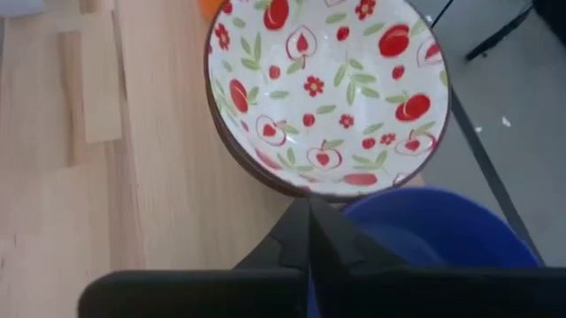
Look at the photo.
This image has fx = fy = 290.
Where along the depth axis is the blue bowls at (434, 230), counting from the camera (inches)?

6.1 inches or so.

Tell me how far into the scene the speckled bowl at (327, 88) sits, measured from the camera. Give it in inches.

The depth is 7.1 inches.

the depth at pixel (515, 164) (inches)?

About 54.1 inches.

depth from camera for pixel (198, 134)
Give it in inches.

About 7.8 inches.

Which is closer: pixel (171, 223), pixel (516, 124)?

It looks like pixel (171, 223) is nearer.

